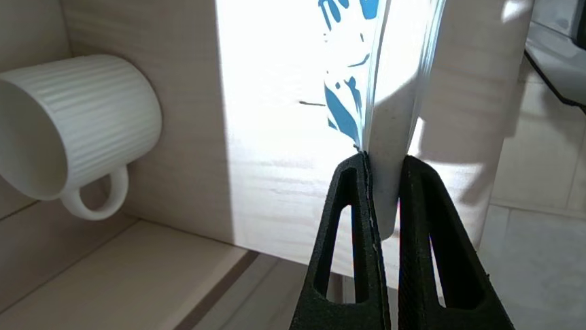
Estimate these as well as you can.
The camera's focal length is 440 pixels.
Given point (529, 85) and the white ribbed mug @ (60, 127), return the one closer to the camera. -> The white ribbed mug @ (60, 127)
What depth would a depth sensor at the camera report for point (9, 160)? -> 35.5 cm
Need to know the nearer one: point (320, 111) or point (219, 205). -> Point (320, 111)
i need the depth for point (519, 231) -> 105.0 cm
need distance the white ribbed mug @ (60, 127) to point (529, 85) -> 91.1 cm
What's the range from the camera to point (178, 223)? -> 44.1 cm
